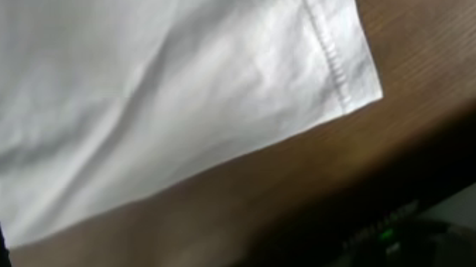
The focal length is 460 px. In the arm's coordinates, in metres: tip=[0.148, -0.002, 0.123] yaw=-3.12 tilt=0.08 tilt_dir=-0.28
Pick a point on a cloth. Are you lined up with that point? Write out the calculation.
Cloth: at (65, 21)
Where the gripper would land: (244, 41)
Gap right in the picture ≈ -0.087 m
Gap up in the picture ≈ 0.008 m
Picture right, in the arm's axes = (cos(yaw), sin(yaw)) = (cos(-3.12), sin(-3.12)) = (-1.000, -0.022)
Picture up, in the arm's axes = (-sin(yaw), cos(yaw)) = (0.022, -1.000)
Move = gap right * picture right + gap up * picture up = -0.087 * (-1.000, -0.022) + 0.008 * (0.022, -1.000) = (0.087, -0.006) m
New position = tip + move = (0.148, -0.002) + (0.087, -0.006) = (0.235, -0.008) m
Length of the move = sqrt(0.087^2 + (-0.006)^2) = 0.087 m
Lined up (within 0.02 m)? 0.087 >= 0.02, so no
